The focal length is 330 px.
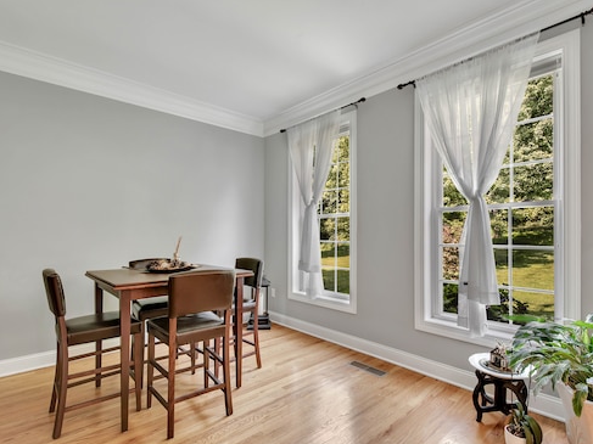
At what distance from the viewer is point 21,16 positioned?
2514 mm

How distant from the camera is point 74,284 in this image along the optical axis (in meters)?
3.20

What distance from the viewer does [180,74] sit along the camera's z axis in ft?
10.9

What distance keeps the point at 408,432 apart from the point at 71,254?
3.20m

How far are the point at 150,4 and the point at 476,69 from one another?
237 cm

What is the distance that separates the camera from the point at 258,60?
3021 millimetres

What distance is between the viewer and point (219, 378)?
2766mm

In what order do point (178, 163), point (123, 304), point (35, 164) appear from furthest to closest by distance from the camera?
point (178, 163) → point (35, 164) → point (123, 304)

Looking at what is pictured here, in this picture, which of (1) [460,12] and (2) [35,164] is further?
(2) [35,164]

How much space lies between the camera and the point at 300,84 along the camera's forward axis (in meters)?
3.51

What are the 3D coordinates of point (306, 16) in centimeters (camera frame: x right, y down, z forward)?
(8, -148, 241)

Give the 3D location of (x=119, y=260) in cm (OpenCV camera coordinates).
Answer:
(-180, 40, 346)

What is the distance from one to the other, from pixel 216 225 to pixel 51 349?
1977mm

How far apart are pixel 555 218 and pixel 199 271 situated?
7.85ft

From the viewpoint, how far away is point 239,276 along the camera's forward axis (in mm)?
2520

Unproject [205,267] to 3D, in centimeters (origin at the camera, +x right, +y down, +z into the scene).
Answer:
(-79, 40, 294)

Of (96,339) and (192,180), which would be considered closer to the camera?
(96,339)

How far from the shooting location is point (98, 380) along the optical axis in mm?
2493

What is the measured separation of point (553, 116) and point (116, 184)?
12.5ft

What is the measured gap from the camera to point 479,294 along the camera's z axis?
2.30m

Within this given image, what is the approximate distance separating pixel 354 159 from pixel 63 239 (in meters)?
2.88

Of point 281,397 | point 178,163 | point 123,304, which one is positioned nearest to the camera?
point 123,304
